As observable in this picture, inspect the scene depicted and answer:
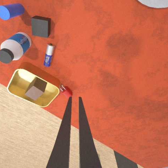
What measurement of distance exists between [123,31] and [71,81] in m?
0.23

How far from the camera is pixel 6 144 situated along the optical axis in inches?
84.11

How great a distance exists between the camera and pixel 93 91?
0.45m

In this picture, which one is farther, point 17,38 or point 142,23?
point 142,23

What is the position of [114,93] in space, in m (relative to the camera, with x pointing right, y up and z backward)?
(0.125, -0.039, -0.470)

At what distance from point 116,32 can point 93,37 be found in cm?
6.4

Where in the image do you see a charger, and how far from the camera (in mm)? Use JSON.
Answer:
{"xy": [67, 91], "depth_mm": 410}

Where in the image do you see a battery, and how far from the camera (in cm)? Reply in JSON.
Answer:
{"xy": [48, 54], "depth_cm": 32.5}

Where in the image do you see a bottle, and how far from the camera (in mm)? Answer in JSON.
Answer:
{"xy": [14, 47], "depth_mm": 241}

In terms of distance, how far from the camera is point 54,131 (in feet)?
6.25

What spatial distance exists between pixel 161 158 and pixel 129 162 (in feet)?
2.31

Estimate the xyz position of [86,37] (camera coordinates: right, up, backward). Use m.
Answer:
(0.006, 0.133, -0.323)

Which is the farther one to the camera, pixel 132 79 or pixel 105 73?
pixel 132 79

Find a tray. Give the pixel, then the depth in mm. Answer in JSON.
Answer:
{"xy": [27, 78], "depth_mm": 394}

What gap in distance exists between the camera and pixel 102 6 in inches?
11.06

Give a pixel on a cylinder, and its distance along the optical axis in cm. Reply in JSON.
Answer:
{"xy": [10, 10], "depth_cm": 20.9}

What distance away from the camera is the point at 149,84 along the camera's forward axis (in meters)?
0.45

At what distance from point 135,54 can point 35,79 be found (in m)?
0.33

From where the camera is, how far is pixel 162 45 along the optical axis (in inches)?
13.94

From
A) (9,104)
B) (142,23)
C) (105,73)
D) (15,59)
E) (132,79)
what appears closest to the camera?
(15,59)

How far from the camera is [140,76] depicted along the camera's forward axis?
0.42 m

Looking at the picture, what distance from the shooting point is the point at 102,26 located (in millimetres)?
309

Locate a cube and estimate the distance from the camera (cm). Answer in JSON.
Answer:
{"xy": [41, 26], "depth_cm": 26.1}
